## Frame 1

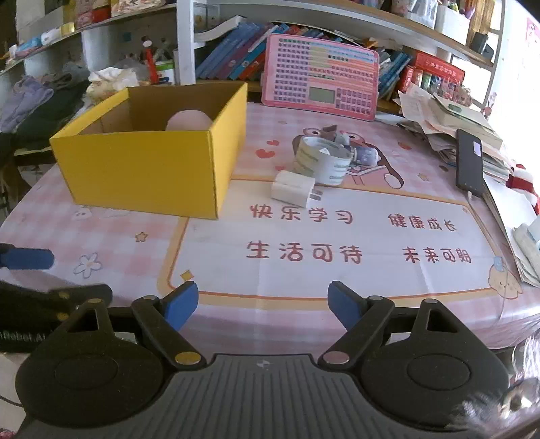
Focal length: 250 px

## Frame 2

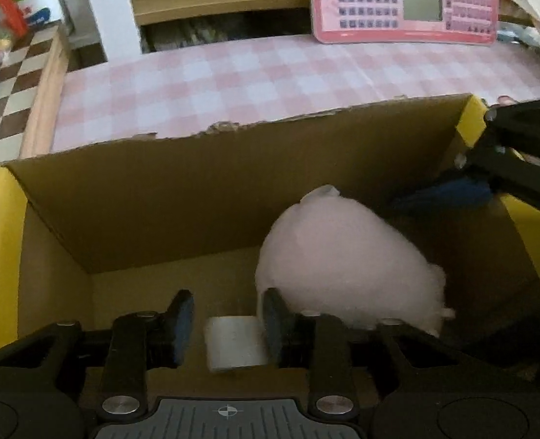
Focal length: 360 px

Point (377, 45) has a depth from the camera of 0.393 m.
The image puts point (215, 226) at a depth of 0.207 m.
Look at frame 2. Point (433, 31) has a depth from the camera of 0.402 m.
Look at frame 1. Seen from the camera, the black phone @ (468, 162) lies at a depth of 0.400 m.
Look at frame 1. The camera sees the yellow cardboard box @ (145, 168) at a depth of 0.261 m.
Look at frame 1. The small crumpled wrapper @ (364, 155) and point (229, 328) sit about 0.359 m from each other.
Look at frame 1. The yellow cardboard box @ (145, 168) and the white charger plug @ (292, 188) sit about 0.184 m from each other.
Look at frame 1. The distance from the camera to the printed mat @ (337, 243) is 0.294 m.
